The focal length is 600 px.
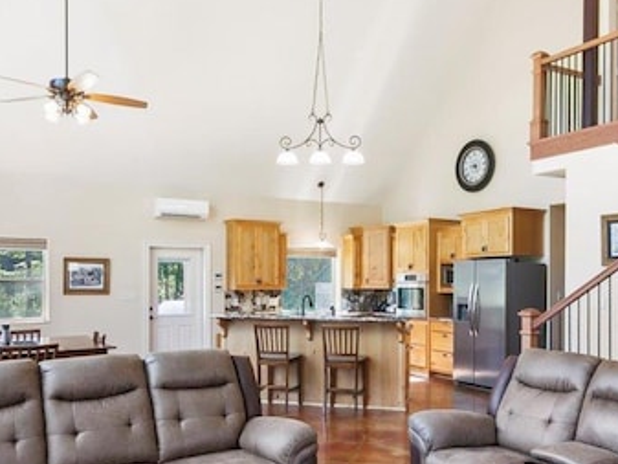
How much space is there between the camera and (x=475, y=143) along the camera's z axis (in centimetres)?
865

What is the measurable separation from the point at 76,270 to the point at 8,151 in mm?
1710

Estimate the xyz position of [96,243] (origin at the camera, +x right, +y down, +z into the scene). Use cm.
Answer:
(-293, 17, 844)

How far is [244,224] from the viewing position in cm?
933

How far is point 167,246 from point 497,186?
15.6 feet

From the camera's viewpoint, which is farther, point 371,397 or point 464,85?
point 464,85

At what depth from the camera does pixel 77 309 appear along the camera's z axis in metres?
8.22

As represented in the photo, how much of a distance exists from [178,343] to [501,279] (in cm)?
470

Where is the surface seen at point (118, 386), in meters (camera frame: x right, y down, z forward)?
(-1.08, 0.88, 3.37)

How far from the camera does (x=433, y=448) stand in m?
3.41

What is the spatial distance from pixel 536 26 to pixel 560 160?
276cm

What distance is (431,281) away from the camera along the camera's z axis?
892 centimetres

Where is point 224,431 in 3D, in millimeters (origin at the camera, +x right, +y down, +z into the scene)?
(-496, 1182, 3475)

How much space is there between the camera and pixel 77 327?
27.0 feet

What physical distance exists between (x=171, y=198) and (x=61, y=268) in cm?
181

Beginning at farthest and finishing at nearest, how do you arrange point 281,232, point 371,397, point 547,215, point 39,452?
1. point 281,232
2. point 547,215
3. point 371,397
4. point 39,452

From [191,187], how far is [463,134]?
160 inches

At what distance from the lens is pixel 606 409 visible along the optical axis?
10.3 ft

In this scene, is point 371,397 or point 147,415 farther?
point 371,397

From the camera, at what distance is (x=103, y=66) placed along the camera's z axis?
7114mm

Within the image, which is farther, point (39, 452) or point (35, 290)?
point (35, 290)

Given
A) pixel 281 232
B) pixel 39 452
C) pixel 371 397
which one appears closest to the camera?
pixel 39 452

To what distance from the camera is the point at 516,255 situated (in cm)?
749
